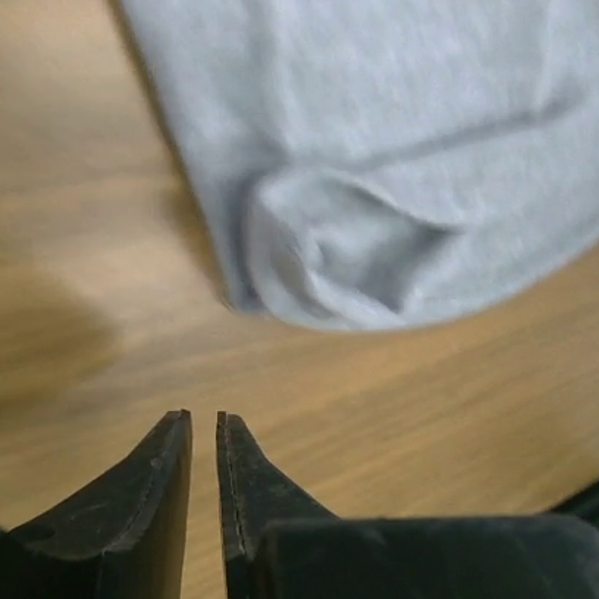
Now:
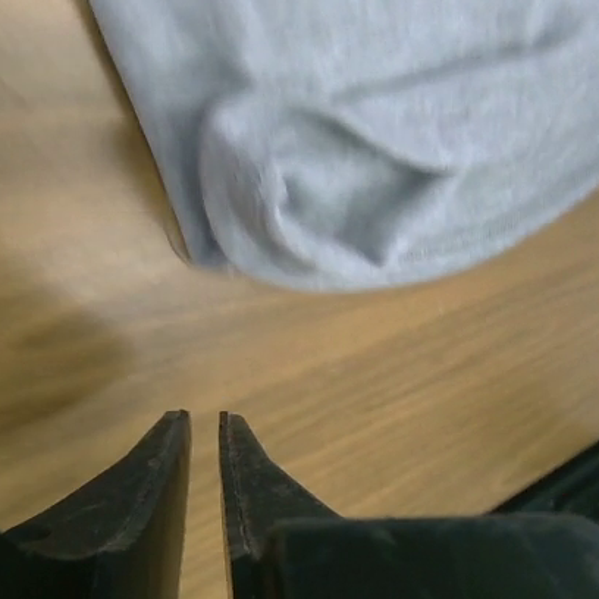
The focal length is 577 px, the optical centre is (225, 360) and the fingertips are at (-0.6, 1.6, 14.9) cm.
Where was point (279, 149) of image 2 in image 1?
[313, 214]
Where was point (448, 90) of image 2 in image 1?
[463, 157]
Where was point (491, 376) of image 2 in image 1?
[502, 410]
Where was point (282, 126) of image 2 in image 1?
[316, 194]
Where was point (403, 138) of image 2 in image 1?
[421, 200]
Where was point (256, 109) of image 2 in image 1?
[295, 182]
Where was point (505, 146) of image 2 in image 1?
[515, 203]
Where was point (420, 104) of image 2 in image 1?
[437, 170]
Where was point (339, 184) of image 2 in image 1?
[363, 238]
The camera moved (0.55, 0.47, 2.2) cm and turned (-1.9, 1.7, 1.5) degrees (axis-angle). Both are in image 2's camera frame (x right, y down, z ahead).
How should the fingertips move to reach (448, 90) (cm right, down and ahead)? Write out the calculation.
In image 1: (463, 157)
Lens distortion: small
Corrected for the turn = (463, 157) rotated by (1.9, -1.7, -1.5) degrees = (440, 132)
Parallax in y = 132 - 90 = 42 px
Pixels from centre = 132 - 360 = -228 px
Depth = (focal length × move down - pixels from centre × move ahead) / parallax = (577 × 0.47 - (-228) × 2.2) / 42 = (271.19 - (-501.6)) / 42 = 772.79 / 42 = 18.4 cm
Right of the camera = (x - centre x) × depth / focal length = (448 - 225) × 18.4 / 577 = 7.1 cm
Down from the camera = (y - centre y) × depth / focal length = (90 - 360) × 18.4 / 577 = -8.6 cm
Offset = (right, down, depth) - fingertips = (7.1, -8.6, 18.4) - (-0.6, 1.6, 14.9) = (7.7, -10.2, 3.5) cm
Would the fingertips close on that exact spot? no
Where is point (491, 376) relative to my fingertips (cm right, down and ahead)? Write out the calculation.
In image 1: (502, 410)
Lens distortion: small
Corrected for the turn = (502, 410) rotated by (1.9, -1.7, -1.5) degrees = (482, 383)
Parallax in x = 482 - 491 = -9 px, too small to triangulate
Estimated depth ≈ 28.3 cm
Right of the camera = (x - centre x) × depth / focal length = (491 - 225) × 28.3 / 577 = 13.0 cm
Down from the camera = (y - centre y) × depth / focal length = (376 - 360) × 28.3 / 577 = 0.8 cm
Offset = (right, down, depth) - fingertips = (13.0, 0.8, 28.3) - (-0.6, 1.6, 14.9) = (13.6, -0.8, 13.4) cm
Would the fingertips close on that exact spot? no
